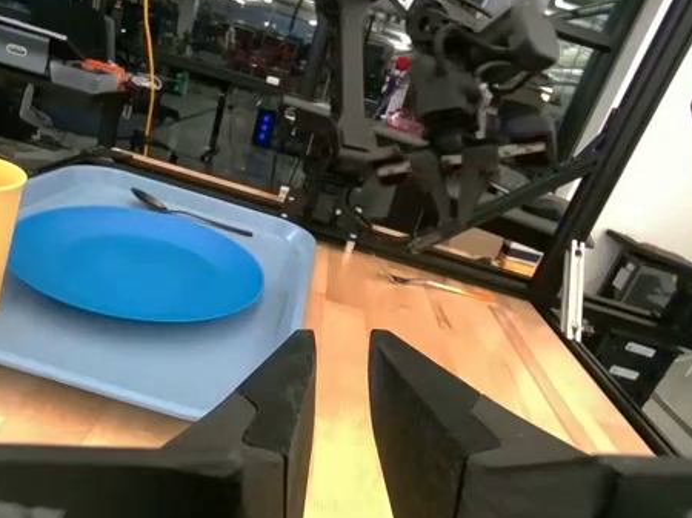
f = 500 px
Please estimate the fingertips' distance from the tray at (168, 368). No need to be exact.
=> About 0.31 m.
